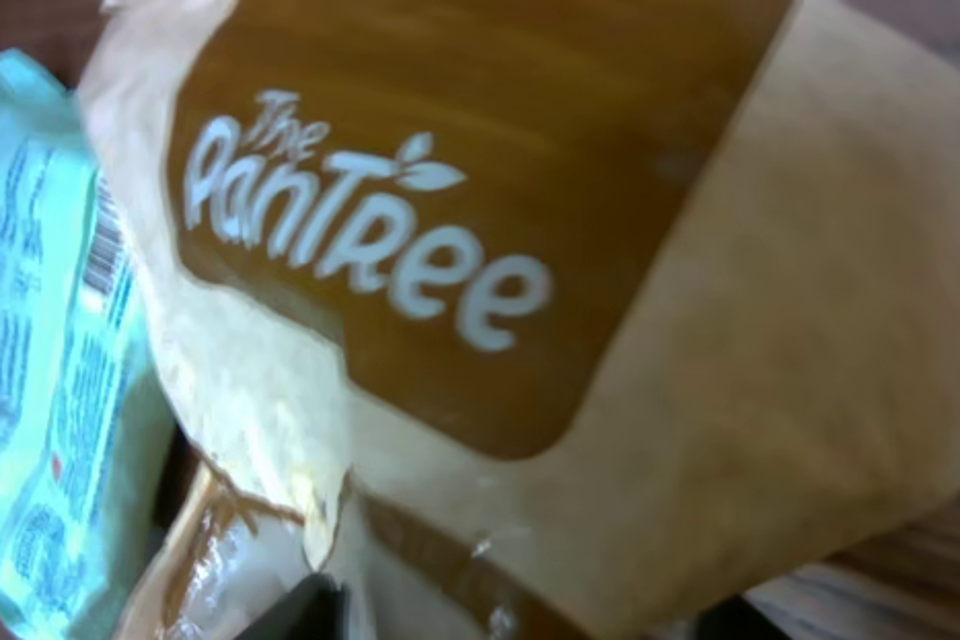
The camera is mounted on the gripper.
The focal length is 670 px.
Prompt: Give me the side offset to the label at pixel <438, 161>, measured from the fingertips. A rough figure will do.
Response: Left 9 millimetres.

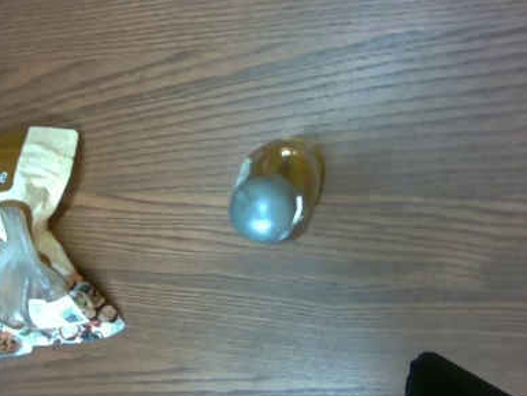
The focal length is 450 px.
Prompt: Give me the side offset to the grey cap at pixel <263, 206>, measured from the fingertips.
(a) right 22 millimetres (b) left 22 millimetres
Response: (a) right 22 millimetres

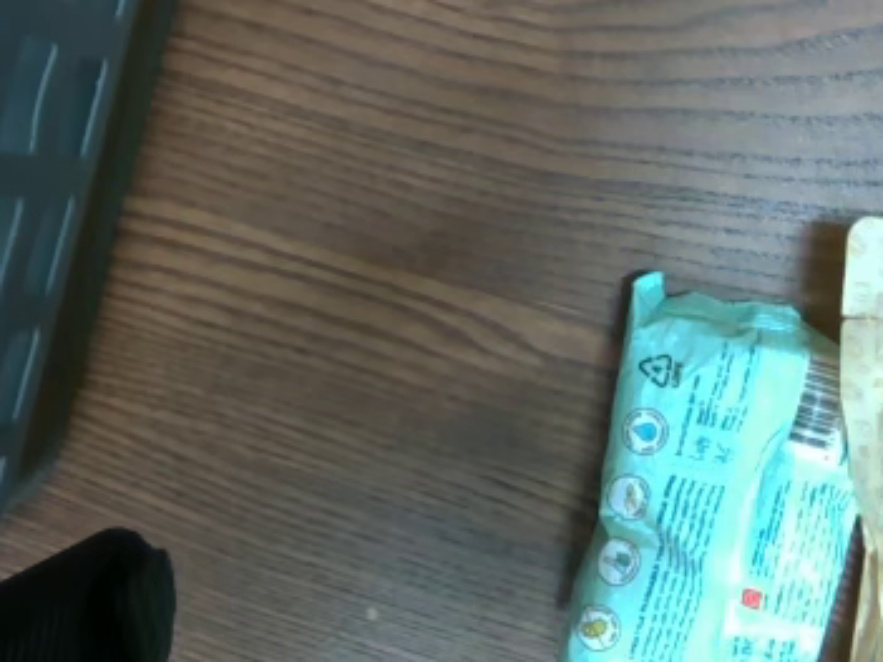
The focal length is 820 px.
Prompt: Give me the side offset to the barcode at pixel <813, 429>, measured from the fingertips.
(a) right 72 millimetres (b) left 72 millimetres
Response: (a) right 72 millimetres

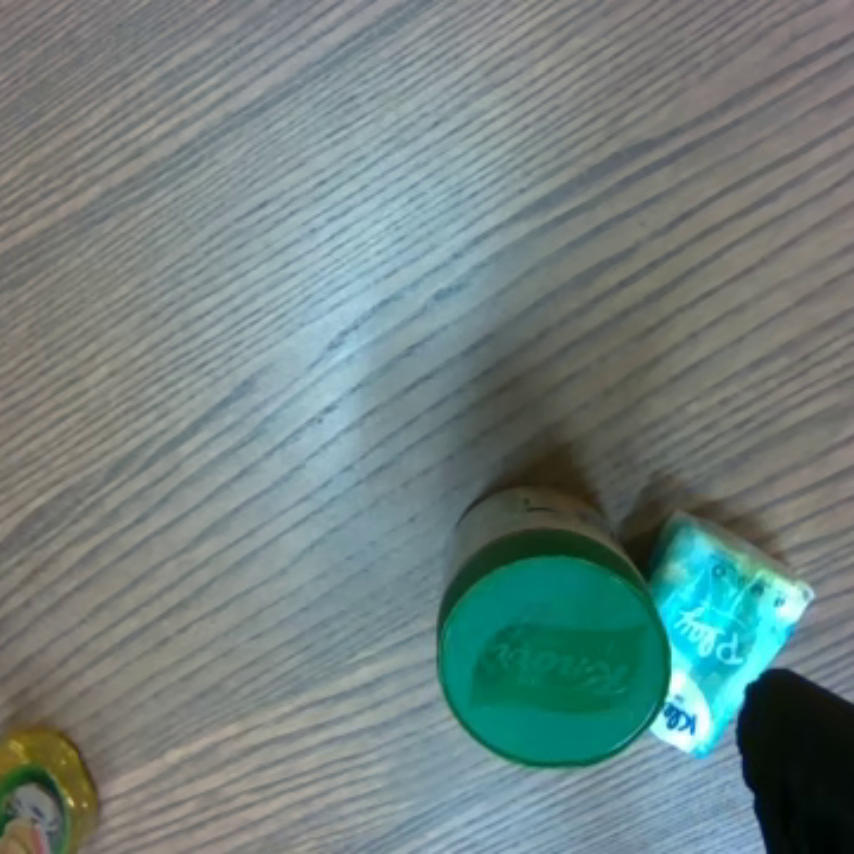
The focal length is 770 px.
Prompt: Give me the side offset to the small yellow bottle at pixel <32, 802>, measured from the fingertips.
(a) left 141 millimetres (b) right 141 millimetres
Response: (a) left 141 millimetres

